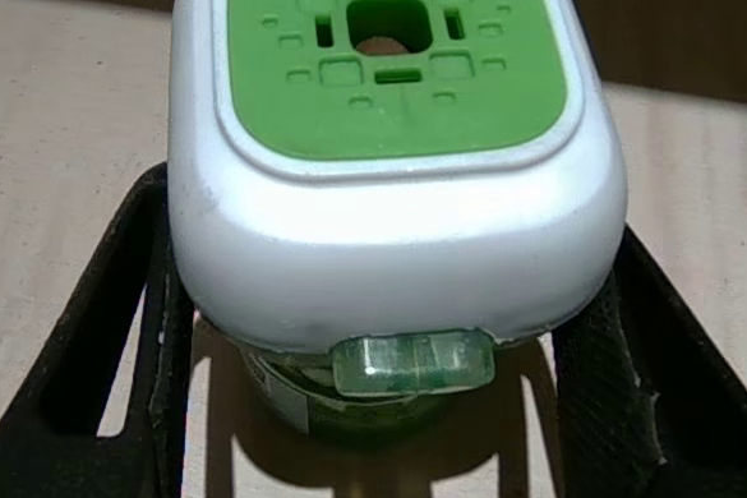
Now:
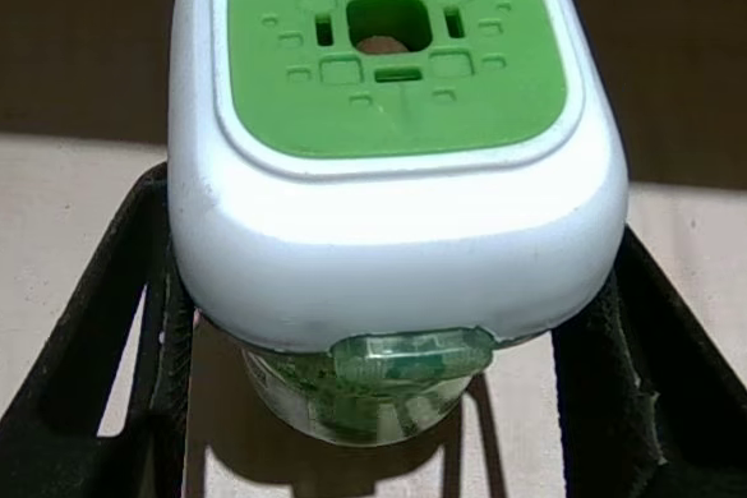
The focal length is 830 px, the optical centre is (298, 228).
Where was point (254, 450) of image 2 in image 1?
hidden
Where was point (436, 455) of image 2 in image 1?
hidden
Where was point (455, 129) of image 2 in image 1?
moved
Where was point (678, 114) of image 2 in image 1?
out of view
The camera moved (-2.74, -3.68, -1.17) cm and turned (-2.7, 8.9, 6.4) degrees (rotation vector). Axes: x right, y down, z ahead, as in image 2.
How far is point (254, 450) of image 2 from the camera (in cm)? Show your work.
Match in image 1: hidden, so can't triangulate
Depth ~ 18.0 cm
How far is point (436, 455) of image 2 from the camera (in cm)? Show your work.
Match in image 1: hidden, so can't triangulate
Depth ~ 18.0 cm
